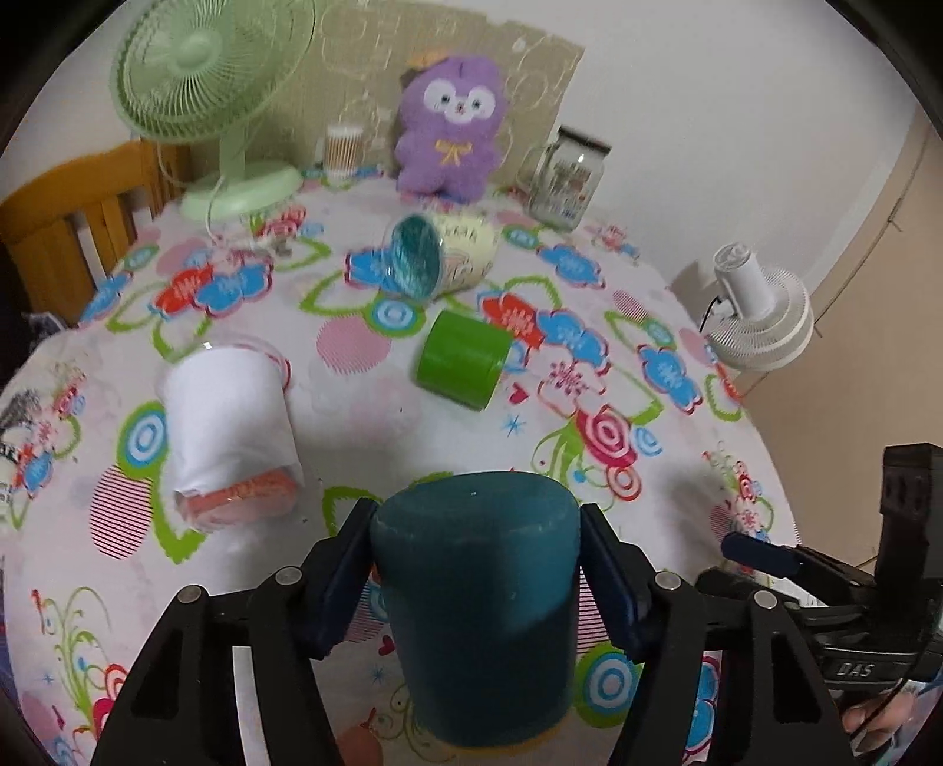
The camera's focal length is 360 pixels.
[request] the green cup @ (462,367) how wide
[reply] 4.6 cm
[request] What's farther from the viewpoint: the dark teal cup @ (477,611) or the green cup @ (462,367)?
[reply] the green cup
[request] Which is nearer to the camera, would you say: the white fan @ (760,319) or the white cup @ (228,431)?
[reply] the white cup
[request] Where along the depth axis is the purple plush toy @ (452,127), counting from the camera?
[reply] 34.5 cm
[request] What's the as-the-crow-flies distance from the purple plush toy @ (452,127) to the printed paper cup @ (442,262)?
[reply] 26.1 cm
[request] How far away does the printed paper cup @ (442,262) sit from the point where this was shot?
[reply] 24.6 cm
